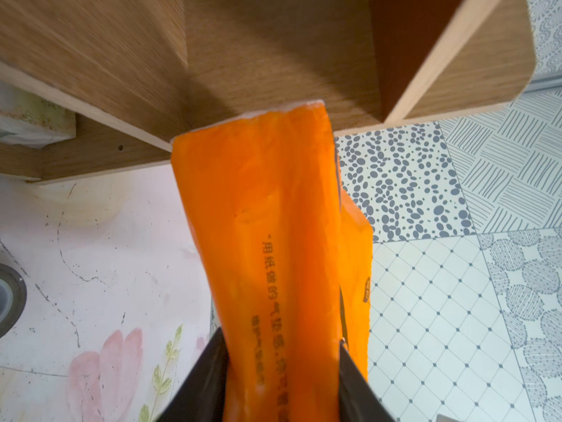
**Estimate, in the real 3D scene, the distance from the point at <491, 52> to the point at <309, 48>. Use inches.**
Roughly 4.5 in in a straight line.

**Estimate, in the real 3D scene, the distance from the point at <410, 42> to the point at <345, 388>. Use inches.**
Roughly 5.3 in in a straight line.

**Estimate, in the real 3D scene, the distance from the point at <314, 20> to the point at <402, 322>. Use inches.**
Roughly 21.7 in in a straight line.

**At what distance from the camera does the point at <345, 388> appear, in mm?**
It's about 66 mm away.

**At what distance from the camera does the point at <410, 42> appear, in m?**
Depth: 0.110 m.

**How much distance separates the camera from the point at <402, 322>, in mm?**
Looks like 520 mm.

